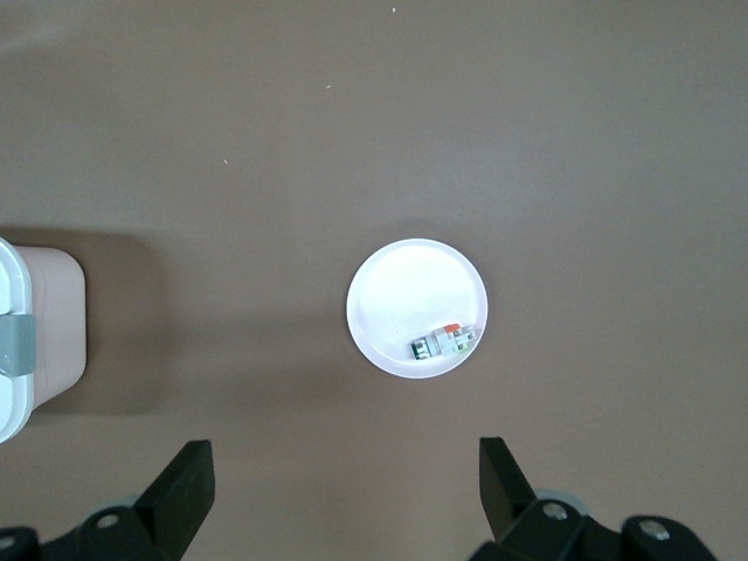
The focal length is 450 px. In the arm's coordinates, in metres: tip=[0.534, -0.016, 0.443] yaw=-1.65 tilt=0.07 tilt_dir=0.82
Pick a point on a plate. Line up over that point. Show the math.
Plate: pixel (416, 286)
Going straight down, the gripper lands at: (382, 302)
Gap right in the picture ≈ 0.046 m
Gap up in the picture ≈ 0.021 m
Picture right, in the arm's axes = (cos(yaw), sin(yaw)) = (cos(-1.65), sin(-1.65)) = (-0.079, -0.997)
Picture up, in the arm's axes = (-sin(yaw), cos(yaw)) = (0.997, -0.079)
Move = gap right × picture right + gap up × picture up = 0.046 × (-0.079, -0.997) + 0.021 × (0.997, -0.079) = (0.017, -0.048) m
Target = tip + move = (0.534, -0.016) + (0.017, -0.048) = (0.551, -0.064) m
Distance to move = √(0.017² + (-0.048)²) = 0.051 m
Lined up already (within 0.02 m)? 0.051 ≥ 0.02, so no
